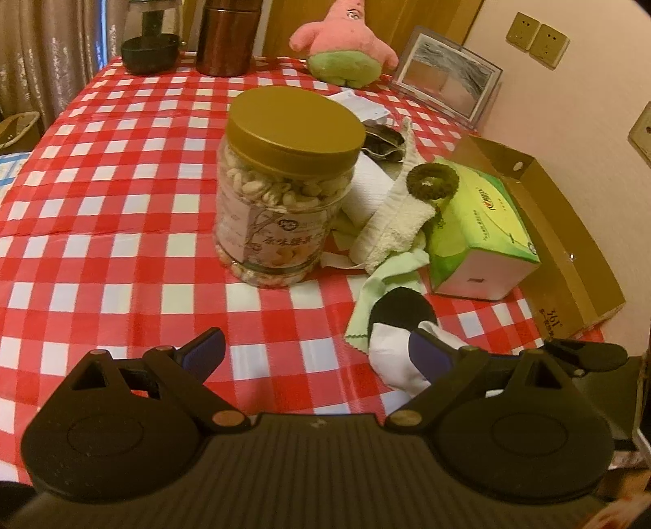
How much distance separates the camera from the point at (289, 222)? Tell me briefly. Looks like 19.9 centimetres.
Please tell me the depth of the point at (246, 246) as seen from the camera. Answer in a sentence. I'd estimate 22.1 centimetres.
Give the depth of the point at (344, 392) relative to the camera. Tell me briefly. Roughly 21.7 centimetres.
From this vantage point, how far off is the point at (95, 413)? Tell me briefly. Estimated at 4.9 centimetres.
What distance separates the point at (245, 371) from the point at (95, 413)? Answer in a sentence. It's about 16.8 centimetres.
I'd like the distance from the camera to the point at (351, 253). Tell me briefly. Roughly 27.1 centimetres.
